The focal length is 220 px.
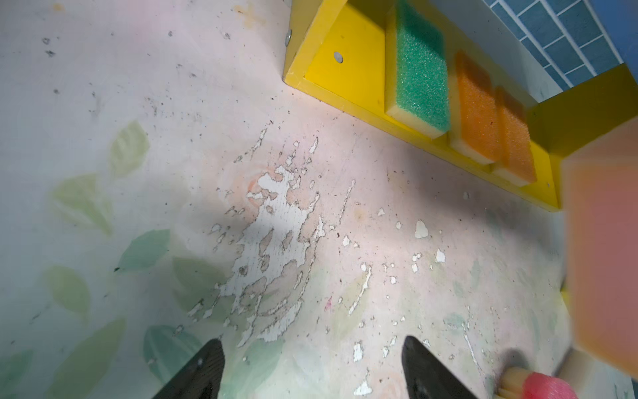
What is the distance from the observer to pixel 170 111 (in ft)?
0.45

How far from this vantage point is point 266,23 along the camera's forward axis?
0.18 metres

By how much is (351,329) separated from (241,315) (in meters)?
0.08

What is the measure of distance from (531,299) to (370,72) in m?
0.36

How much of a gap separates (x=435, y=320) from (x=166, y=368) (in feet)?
0.72

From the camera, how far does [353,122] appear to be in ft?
0.68

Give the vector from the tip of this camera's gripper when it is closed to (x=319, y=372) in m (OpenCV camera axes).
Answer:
(0.007, 0.048, 0.059)

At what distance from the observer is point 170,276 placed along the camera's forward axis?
124 mm

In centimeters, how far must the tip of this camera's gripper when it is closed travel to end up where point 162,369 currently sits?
8.1

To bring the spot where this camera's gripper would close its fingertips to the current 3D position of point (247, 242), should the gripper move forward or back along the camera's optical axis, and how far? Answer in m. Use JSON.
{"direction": "forward", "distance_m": 0.052}

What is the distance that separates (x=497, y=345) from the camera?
255 mm

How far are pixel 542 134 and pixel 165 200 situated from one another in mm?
586

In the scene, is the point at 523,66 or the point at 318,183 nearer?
the point at 318,183

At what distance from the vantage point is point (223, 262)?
137 millimetres

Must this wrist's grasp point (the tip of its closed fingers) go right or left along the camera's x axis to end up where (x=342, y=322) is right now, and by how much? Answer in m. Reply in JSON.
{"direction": "right", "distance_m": 0.024}

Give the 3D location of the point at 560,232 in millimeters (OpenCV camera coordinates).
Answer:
(448, 23, 401)

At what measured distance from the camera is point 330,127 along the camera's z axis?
7.66 inches

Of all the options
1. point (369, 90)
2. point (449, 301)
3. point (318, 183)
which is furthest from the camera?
point (449, 301)

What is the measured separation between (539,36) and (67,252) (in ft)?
2.76

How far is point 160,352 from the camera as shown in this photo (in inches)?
4.57

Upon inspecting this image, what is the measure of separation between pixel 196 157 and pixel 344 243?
12.0 centimetres

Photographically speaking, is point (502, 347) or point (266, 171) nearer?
point (266, 171)

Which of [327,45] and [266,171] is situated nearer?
[266,171]

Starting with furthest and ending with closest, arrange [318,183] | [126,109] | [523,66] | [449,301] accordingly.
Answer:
1. [523,66]
2. [449,301]
3. [318,183]
4. [126,109]

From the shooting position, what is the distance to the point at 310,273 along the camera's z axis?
0.534 ft

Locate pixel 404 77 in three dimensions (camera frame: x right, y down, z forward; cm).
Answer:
(8.5, -11.8, 20.2)

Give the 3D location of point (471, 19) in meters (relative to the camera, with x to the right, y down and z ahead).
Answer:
(0.267, -0.307, 0.372)
